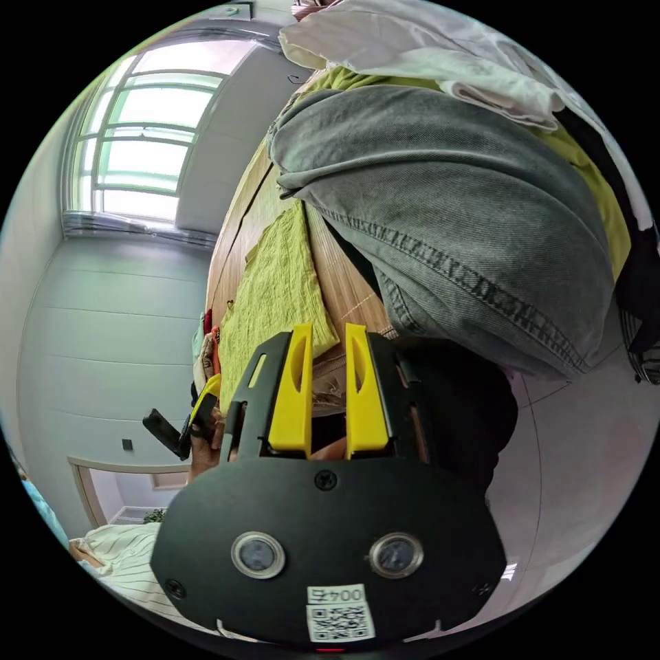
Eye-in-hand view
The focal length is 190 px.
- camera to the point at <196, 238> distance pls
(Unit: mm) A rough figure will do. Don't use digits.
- Two thousand sixty-nine millimetres
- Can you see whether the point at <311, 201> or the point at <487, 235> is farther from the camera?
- The point at <311, 201>
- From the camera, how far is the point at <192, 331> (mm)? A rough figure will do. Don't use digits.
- One thousand eight hundred sixty-five millimetres
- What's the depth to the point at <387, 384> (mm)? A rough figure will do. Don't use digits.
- Seventy-nine millimetres
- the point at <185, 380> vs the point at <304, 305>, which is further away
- The point at <185, 380>
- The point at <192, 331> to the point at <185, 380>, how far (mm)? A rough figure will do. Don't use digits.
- Five hundred seventy-eight millimetres
